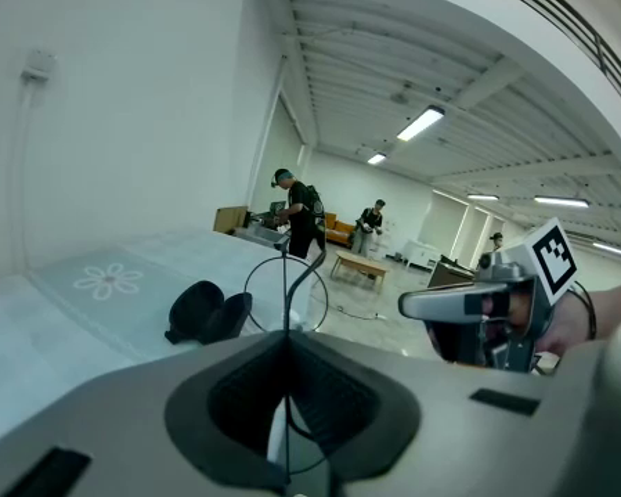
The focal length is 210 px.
**What is the direct line distance between point x=320, y=152 and point x=469, y=161 in feet? Round it.**
10 ft

**Point x=414, y=285 to point x=410, y=169, how far in feet? Round it.**
8 ft

**Quick one: depth of point x=354, y=267 in feet? Round it.**
11 ft

**Work out how far point x=389, y=241 is from the camera's viewpoint. Give it in feet. Round it.**
16 ft

**With point x=469, y=161 as zero, what's the depth of point x=410, y=169 in feet? Round it.**
4 ft

**Quick sanity check: point x=414, y=285 more than 7.3 ft out from the camera?**
yes

**What depth would a depth sensor at the camera report for point x=320, y=152 in feet? Round it.**
15 ft

